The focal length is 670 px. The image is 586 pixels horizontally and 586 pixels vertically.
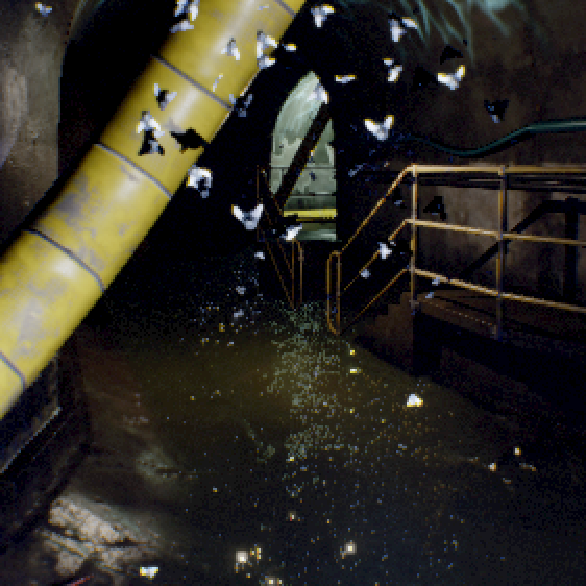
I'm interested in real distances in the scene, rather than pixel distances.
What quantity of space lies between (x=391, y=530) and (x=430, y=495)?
1.83 ft

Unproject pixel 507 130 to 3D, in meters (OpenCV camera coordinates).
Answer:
(2.28, -1.75, 6.90)

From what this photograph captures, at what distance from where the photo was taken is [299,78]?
15.0m

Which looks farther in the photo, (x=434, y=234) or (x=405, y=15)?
(x=434, y=234)

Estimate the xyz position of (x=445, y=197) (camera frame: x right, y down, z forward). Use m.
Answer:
(1.90, -1.22, 8.18)

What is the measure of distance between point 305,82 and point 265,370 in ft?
40.7

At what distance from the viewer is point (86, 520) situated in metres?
3.61

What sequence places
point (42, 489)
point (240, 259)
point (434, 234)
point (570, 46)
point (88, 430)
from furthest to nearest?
point (240, 259)
point (434, 234)
point (570, 46)
point (88, 430)
point (42, 489)

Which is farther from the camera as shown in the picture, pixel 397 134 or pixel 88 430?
pixel 397 134

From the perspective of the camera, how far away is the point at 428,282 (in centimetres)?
873

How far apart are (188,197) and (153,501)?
11492 millimetres

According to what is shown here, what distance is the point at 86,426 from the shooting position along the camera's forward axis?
458 cm

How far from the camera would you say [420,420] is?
6.03 meters

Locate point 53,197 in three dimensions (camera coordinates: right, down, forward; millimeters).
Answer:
(-962, -397, 2664)

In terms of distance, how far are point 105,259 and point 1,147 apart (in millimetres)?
981

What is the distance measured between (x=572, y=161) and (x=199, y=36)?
4.63 metres

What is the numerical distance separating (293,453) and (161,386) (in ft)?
5.28

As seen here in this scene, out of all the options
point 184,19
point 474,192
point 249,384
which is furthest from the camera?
point 474,192

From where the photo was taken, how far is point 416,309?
20.8 ft

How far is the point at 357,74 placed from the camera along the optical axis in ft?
31.6

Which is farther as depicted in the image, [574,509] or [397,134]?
[397,134]

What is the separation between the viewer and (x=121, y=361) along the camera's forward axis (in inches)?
268

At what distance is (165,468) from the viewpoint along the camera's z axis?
451 centimetres
